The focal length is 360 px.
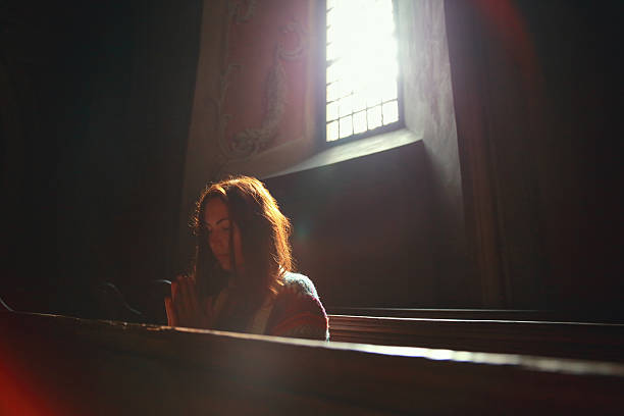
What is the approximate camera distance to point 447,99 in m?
3.08

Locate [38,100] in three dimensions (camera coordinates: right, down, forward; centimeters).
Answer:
(-443, -174, 584)

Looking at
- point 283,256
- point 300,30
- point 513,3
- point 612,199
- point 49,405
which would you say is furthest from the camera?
point 300,30

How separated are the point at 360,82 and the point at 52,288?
16.8 feet

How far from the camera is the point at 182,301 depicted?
1211mm

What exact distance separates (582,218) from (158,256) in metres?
4.78

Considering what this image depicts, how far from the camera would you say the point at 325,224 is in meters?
3.97

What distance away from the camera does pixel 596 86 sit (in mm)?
2123

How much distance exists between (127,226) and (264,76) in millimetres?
2994

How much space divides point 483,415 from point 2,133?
7483 mm

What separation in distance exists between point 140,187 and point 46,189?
1.63 metres

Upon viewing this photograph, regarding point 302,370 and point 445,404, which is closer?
point 445,404

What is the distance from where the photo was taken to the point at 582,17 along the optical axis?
2.20 metres

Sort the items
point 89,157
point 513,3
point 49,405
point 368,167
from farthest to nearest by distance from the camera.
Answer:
point 89,157 → point 368,167 → point 513,3 → point 49,405

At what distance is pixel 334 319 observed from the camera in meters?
1.74

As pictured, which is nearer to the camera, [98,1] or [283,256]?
[283,256]

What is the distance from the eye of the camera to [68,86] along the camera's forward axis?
609 cm

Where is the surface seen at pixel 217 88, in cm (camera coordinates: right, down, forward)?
(-136, -173, 521)

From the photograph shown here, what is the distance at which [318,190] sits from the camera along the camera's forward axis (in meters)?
4.07

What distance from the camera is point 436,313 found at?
7.29 ft

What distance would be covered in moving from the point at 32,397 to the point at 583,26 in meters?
3.13

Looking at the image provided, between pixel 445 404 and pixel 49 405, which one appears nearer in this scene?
pixel 445 404

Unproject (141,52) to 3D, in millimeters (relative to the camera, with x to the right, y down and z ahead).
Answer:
(-2866, -2610, 6055)
